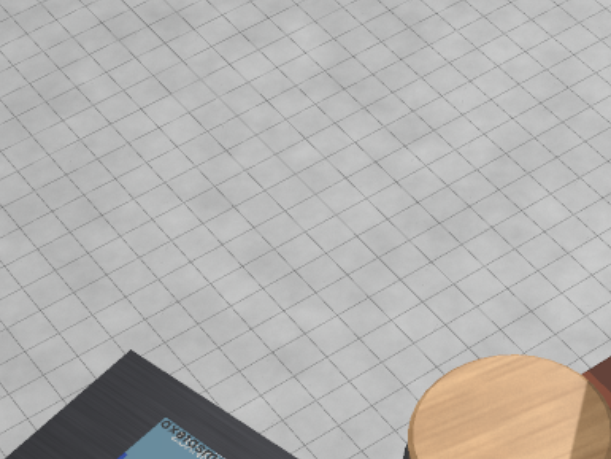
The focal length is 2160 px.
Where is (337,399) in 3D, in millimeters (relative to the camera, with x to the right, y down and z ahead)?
(29, 152, 1940)

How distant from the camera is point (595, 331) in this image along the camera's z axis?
1.966 m

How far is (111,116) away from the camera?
87.62 inches

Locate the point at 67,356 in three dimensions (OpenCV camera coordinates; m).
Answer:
(-0.219, 0.117, 2.005)

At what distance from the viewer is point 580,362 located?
194.2 centimetres

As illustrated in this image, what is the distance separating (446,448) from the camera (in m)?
0.732

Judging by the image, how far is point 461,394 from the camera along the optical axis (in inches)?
29.42

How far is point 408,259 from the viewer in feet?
6.723

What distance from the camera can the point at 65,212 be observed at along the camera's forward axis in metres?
2.136

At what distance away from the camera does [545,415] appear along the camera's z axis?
0.738m

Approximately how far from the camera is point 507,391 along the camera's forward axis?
0.746 metres
